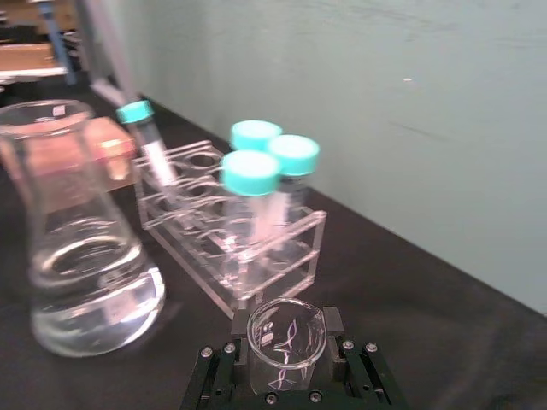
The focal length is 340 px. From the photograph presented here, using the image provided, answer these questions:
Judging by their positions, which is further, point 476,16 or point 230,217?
point 476,16

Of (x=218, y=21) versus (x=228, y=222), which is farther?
(x=218, y=21)

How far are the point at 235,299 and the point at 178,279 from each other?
0.053 meters

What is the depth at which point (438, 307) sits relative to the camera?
276 millimetres

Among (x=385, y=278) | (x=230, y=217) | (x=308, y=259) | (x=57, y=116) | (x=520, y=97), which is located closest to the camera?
(x=57, y=116)

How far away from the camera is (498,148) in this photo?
1.850 ft

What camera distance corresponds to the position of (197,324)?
248 mm

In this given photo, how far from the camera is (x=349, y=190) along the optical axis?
2.774 ft

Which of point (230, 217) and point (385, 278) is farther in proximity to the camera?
point (385, 278)

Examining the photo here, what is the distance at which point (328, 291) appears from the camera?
0.929 feet

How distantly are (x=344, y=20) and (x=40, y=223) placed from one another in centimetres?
68.5

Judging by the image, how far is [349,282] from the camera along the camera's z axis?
293 mm

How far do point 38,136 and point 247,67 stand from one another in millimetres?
864

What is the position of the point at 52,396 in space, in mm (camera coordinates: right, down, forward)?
(-131, 114, 199)

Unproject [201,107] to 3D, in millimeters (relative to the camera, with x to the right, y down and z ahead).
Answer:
(-251, -350, 1188)

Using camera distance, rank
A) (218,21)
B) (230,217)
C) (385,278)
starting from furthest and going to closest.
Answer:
(218,21) > (385,278) > (230,217)

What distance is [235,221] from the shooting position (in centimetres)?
21.7

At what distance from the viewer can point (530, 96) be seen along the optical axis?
50.6 centimetres

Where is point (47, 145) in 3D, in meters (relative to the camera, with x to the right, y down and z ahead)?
(-0.105, -0.028, 0.156)

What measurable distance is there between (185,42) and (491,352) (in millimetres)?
1167

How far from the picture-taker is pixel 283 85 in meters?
0.865

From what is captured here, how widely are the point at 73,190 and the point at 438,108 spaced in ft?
2.034

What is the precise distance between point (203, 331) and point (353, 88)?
631 millimetres
